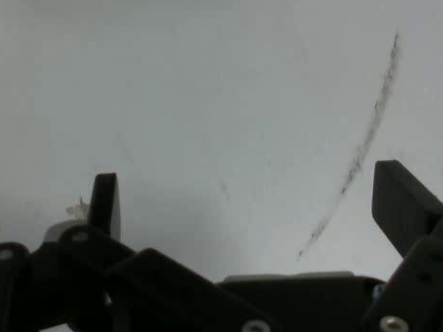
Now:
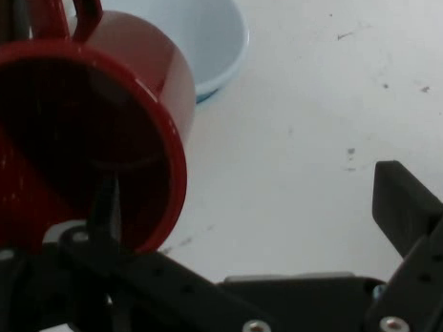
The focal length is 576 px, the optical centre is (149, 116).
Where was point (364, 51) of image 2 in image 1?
out of view
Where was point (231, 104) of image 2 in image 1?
out of view
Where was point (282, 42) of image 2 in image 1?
out of view
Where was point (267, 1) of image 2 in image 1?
out of view
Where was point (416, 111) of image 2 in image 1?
out of view
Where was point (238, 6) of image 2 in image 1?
out of view
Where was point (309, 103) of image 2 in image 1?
out of view
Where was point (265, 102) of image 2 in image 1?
out of view
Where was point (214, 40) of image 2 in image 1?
out of view
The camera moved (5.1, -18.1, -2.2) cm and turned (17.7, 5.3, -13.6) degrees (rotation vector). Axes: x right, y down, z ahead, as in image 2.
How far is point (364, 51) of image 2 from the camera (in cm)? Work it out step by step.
Same point in image 1: out of view, so can't triangulate
Depth ≈ 63.5 cm
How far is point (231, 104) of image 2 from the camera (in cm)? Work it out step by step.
Same point in image 1: out of view, so can't triangulate
Depth ≈ 55.6 cm
